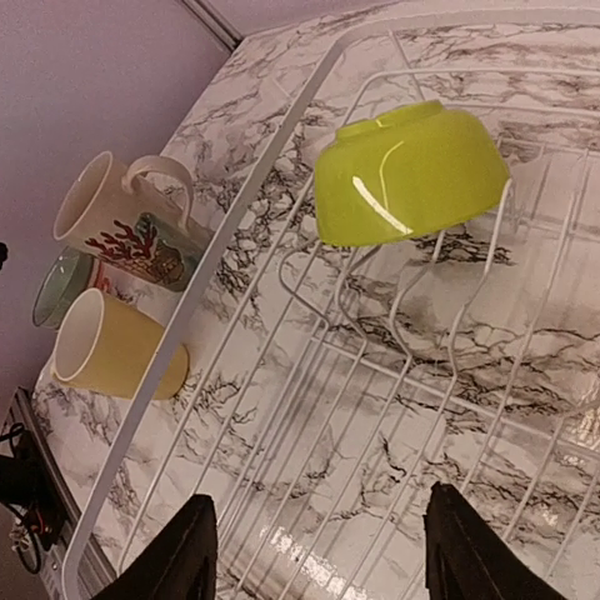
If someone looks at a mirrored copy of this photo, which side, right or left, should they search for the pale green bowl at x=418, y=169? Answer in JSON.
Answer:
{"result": "left"}
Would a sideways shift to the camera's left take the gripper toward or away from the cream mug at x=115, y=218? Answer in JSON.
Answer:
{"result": "toward"}
